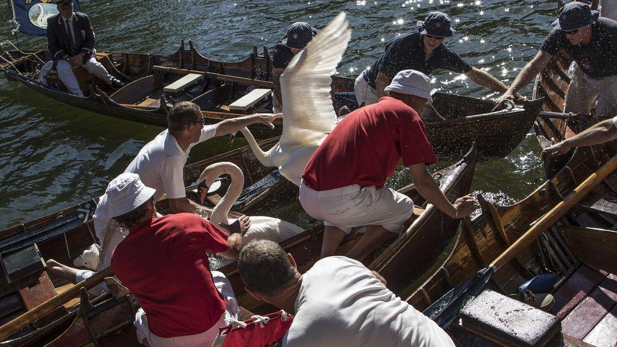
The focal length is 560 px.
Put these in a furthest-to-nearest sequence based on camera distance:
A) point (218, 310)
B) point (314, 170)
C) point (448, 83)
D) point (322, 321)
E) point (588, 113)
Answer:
point (448, 83) > point (588, 113) > point (314, 170) > point (218, 310) > point (322, 321)

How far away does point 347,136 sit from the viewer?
16.3 ft

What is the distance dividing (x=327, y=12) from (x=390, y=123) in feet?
42.4

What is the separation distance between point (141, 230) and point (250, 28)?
1360 cm

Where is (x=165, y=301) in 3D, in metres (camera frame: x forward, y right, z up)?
(4.11, -1.04, -0.93)

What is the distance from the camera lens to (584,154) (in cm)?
695

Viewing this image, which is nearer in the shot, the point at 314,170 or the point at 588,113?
the point at 314,170

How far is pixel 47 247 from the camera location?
7.03 metres

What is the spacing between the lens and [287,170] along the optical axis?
273 inches

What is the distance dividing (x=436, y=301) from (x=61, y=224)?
15.6ft

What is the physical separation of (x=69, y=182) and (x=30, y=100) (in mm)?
4865

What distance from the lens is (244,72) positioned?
12.0 metres

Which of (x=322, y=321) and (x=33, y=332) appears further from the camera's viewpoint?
(x=33, y=332)

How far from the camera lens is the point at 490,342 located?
4254 millimetres

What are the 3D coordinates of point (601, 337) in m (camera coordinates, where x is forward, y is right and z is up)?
(4.88, 2.53, -1.41)

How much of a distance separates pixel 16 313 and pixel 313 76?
422 cm

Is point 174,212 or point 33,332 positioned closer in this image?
point 33,332

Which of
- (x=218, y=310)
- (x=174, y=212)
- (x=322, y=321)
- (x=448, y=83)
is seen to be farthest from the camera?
(x=448, y=83)

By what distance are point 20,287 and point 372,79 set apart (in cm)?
554

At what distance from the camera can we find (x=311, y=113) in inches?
268

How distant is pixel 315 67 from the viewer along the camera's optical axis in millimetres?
6730

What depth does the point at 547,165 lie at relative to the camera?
6.97 meters

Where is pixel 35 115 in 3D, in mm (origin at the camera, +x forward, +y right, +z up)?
(14008, -6765, 1442)
